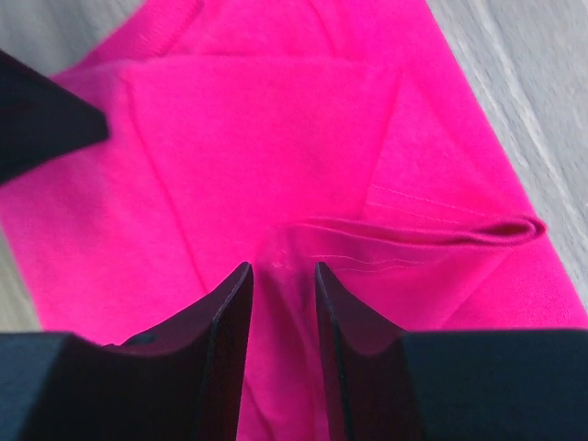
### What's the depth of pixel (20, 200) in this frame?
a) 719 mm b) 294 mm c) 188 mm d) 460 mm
c

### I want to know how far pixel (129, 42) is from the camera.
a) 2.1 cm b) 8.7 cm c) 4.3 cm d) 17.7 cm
d

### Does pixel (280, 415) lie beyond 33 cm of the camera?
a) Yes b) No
b

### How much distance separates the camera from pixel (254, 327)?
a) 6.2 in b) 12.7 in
a

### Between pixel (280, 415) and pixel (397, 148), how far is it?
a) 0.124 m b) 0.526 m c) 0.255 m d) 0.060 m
a

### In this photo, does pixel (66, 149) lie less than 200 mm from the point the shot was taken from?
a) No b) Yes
b

